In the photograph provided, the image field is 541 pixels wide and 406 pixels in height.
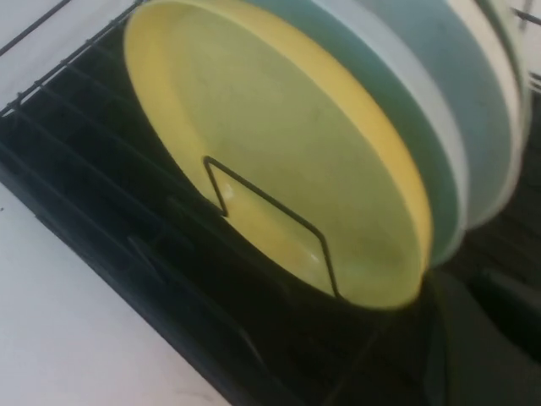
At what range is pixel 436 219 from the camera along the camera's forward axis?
234 mm

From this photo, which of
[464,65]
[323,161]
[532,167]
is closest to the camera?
[464,65]

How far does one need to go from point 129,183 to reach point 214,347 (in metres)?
0.15

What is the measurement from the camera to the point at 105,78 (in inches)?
18.16

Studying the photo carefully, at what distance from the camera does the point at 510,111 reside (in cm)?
21.0

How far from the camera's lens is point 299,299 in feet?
1.03

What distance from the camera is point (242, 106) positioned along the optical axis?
26.2cm

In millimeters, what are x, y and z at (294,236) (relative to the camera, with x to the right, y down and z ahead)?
(19, 17, 317)

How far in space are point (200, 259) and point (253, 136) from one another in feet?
0.34

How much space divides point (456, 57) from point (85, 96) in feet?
1.13

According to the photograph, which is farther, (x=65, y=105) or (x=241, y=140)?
(x=65, y=105)

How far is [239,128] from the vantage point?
27.9 cm

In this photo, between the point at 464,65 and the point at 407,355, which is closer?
the point at 464,65

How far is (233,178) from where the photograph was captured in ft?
1.04

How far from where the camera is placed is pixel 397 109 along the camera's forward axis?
198 mm

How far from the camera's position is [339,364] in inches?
11.13

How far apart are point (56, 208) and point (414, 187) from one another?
0.29m

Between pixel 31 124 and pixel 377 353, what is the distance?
34.0 centimetres

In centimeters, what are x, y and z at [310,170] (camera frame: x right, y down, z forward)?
(2.4, -1.9, 25.5)

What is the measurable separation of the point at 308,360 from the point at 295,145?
0.410 ft

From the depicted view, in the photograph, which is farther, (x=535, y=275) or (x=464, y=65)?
(x=535, y=275)

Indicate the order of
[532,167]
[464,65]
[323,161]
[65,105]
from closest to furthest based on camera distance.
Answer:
1. [464,65]
2. [323,161]
3. [532,167]
4. [65,105]

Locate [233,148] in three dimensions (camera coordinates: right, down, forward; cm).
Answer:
(-1.7, -3.5, 29.8)
